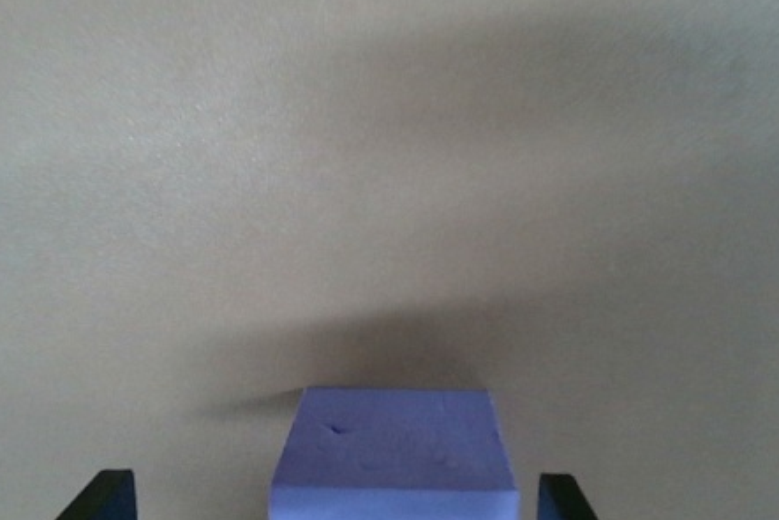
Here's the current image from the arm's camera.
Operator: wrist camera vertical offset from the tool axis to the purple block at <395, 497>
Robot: You need 6 millimetres up.
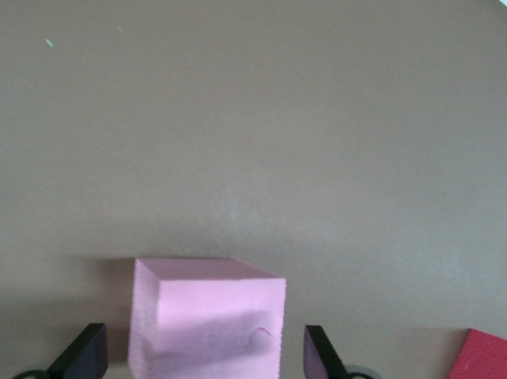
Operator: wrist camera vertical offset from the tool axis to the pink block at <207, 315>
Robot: You need 20 millimetres up.
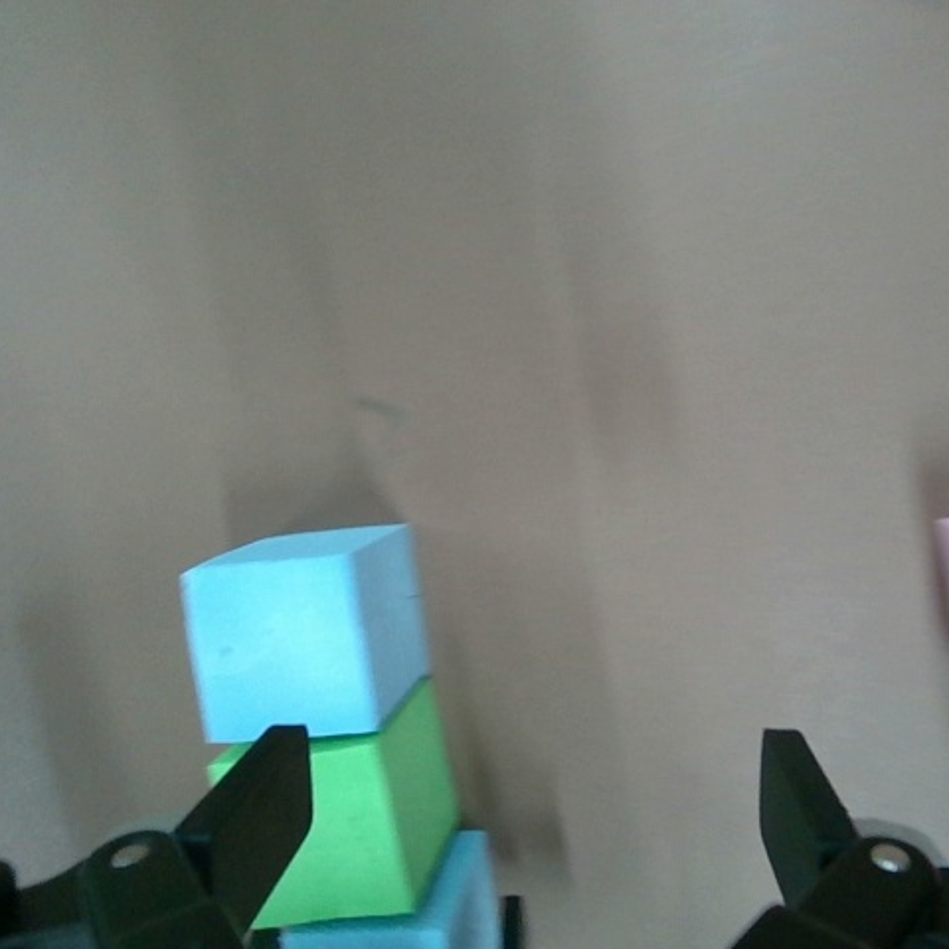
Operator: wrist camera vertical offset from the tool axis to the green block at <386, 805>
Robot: You need 50 millimetres down.
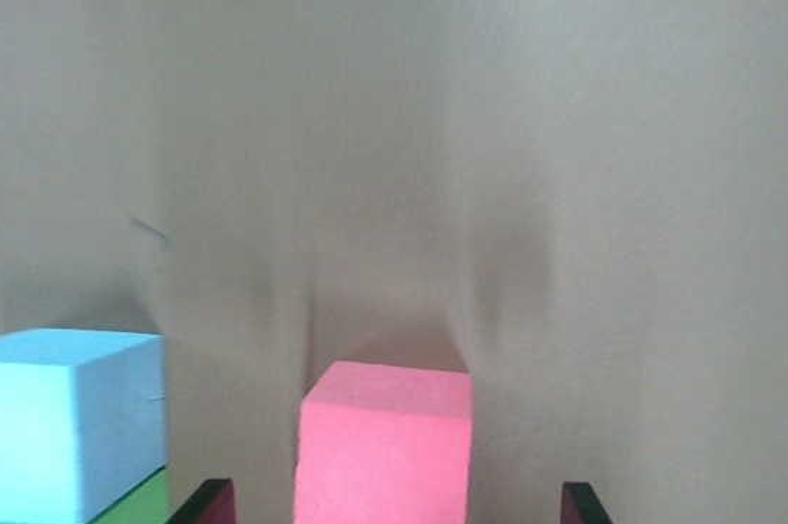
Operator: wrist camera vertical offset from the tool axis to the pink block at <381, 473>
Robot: You need 6 millimetres up.
